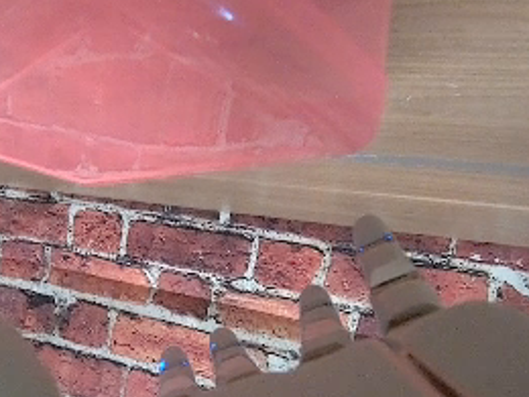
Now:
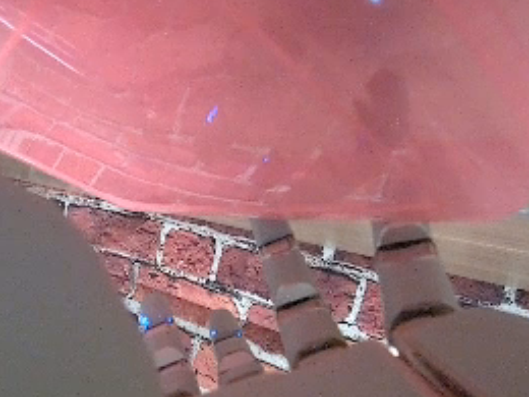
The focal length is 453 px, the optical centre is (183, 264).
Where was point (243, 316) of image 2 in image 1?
[154, 284]
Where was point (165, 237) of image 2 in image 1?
[74, 218]
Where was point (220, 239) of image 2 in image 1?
[126, 214]
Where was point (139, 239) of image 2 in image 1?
[48, 223]
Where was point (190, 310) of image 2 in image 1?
[104, 286]
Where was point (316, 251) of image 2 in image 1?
[213, 216]
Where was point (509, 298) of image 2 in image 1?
hidden
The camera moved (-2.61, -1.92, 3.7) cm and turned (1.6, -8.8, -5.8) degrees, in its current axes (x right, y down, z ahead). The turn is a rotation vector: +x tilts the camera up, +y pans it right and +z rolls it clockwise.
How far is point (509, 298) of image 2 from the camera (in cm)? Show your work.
Match in image 1: hidden, so can't triangulate
Estimated depth ≈ 50.1 cm
